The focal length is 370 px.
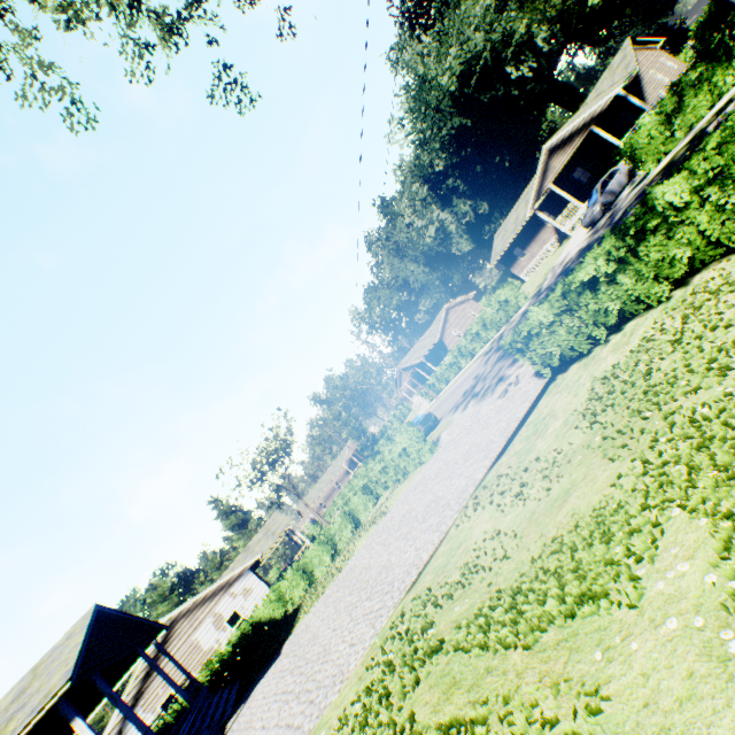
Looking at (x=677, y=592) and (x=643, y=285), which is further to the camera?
(x=643, y=285)

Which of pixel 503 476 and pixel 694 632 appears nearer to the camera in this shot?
pixel 694 632

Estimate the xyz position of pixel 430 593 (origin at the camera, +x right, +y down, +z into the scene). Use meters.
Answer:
(1.07, 3.87, 6.31)

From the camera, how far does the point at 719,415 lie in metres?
4.11

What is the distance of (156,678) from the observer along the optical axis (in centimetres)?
2205

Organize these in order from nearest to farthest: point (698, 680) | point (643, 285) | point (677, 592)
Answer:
point (698, 680) → point (677, 592) → point (643, 285)

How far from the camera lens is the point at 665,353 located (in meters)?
6.45

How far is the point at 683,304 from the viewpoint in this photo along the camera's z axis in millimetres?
7211

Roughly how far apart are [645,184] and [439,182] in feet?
140

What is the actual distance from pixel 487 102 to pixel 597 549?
55.7 metres

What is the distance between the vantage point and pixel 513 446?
31.8ft

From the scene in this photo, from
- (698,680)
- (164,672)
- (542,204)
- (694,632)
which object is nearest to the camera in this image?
(698,680)

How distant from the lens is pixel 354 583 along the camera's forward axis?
12328 millimetres

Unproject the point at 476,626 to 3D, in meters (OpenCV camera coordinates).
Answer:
(1.17, 2.79, 3.96)

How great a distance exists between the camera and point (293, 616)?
1977 cm

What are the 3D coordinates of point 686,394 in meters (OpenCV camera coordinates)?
(4.34, 0.37, 5.00)

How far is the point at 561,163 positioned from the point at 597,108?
4.24m

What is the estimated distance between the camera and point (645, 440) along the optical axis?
4848mm

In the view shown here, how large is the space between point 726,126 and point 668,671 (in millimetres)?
7787

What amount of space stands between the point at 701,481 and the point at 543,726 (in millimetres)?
2502

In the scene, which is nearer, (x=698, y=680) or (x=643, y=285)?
(x=698, y=680)

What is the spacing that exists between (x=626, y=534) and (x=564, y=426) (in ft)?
14.5

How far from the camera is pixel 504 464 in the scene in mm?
9031
